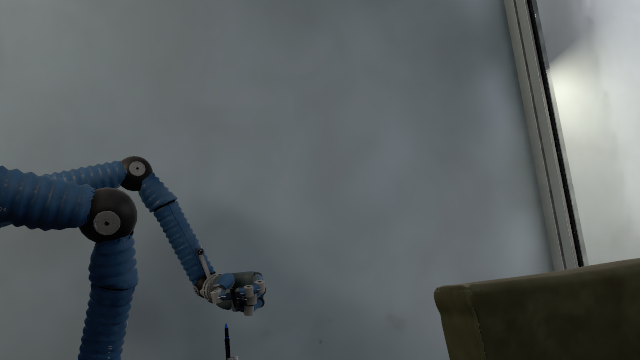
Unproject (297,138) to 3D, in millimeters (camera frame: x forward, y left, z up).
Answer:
(1952, 83, 154)

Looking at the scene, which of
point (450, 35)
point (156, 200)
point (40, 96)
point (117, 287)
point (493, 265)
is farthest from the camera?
point (450, 35)

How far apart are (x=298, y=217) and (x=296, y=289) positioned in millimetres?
254

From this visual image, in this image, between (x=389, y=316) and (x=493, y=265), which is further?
(x=493, y=265)

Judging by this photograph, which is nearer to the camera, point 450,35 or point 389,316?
point 389,316

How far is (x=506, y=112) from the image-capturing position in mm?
2171

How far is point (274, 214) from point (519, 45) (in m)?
1.24

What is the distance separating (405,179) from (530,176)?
1.775 ft

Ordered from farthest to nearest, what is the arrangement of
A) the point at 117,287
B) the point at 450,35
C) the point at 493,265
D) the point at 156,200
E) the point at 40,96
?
1. the point at 450,35
2. the point at 493,265
3. the point at 40,96
4. the point at 156,200
5. the point at 117,287

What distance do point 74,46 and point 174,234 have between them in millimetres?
788

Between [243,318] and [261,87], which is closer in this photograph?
[243,318]

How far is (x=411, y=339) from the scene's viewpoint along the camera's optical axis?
74.74 inches

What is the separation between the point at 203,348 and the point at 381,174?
884mm

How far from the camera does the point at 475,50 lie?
86.47 inches

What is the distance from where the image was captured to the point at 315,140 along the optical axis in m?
1.97

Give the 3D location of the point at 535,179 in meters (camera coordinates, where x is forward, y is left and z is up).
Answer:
(2.139, -0.875, 0.002)

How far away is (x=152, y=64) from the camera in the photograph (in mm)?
1887

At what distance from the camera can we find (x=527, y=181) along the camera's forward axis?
6.986 feet

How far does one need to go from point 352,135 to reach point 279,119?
0.931 ft

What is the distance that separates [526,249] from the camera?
2069 millimetres

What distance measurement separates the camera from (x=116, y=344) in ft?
3.44

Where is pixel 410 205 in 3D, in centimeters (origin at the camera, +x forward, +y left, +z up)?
(199.8, -34.3, -9.7)

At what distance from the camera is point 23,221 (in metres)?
0.94
